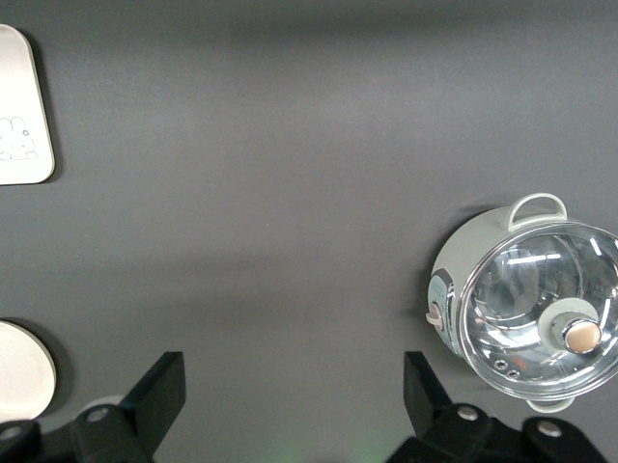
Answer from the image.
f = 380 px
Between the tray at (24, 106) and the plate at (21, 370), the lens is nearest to the tray.
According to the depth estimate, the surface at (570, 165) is 56 centimetres from the camera.
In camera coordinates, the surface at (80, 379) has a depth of 65 centimetres.
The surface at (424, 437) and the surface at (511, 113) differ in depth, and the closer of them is the surface at (424, 437).
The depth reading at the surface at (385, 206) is 58 centimetres.
